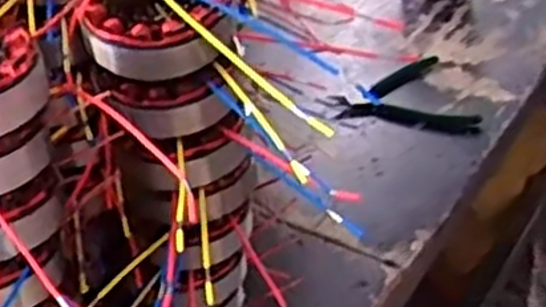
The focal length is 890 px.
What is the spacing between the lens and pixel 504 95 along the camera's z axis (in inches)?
37.64

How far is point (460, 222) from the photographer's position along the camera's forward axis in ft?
4.527

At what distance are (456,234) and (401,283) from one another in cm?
65.7

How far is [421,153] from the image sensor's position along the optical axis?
0.864 meters

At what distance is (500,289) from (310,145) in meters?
0.694

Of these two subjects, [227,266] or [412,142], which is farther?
[412,142]

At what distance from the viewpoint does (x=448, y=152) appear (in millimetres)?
869

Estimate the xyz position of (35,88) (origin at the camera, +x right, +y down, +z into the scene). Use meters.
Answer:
(-0.121, -0.033, 0.444)

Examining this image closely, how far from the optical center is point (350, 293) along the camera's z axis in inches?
28.19

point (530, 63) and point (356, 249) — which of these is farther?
point (530, 63)

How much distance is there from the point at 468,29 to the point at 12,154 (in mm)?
715

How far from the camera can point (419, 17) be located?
108.8 cm

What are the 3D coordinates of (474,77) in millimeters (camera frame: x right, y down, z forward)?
(214, -79, 980)

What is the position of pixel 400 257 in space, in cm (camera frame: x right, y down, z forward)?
(10.7, 8.8, 75.7)

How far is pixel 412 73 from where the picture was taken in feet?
3.238

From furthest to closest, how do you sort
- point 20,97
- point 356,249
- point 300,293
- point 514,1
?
point 514,1 > point 356,249 > point 300,293 > point 20,97

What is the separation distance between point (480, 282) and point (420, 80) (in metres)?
0.541

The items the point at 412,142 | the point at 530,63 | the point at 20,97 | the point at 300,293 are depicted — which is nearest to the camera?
the point at 20,97

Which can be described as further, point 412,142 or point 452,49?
point 452,49

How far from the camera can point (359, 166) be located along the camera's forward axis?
0.845 m

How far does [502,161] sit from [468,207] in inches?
3.34

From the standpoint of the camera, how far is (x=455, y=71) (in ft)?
3.225

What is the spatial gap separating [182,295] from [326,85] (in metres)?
0.413
